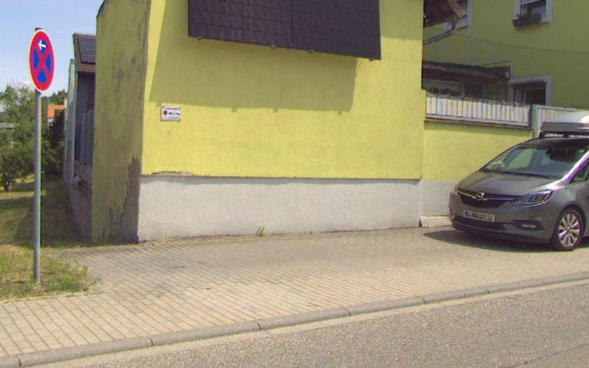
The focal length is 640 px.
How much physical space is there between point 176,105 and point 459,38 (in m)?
12.3

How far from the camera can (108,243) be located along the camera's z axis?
850cm

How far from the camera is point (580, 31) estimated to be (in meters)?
15.5

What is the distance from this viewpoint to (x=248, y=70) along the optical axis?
955 centimetres

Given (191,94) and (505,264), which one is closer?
(505,264)

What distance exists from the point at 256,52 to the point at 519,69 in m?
9.77

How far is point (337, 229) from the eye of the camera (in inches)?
414

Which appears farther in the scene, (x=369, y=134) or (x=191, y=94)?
(x=369, y=134)

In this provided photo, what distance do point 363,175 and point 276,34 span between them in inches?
112

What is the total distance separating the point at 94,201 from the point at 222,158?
6.11 m

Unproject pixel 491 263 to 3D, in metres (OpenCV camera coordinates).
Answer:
(2.46, 0.95, 8.54)

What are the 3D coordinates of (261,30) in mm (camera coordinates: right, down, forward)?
(-502, -2209, 9444)

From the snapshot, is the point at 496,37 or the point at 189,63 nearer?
the point at 189,63

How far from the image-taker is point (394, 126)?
1121 centimetres

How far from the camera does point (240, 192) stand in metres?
9.65

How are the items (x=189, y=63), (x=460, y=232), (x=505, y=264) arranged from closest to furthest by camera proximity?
(x=505, y=264)
(x=189, y=63)
(x=460, y=232)

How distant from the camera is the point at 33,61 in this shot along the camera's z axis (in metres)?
5.93

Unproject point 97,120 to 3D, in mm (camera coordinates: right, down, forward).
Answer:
(-4540, -1395, 14222)

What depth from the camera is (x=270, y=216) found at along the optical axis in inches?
392

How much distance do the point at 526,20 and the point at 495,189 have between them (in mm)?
8372

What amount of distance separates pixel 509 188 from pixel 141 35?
5.78 meters

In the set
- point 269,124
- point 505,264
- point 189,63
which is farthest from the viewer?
point 269,124

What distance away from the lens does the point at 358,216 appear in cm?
1091
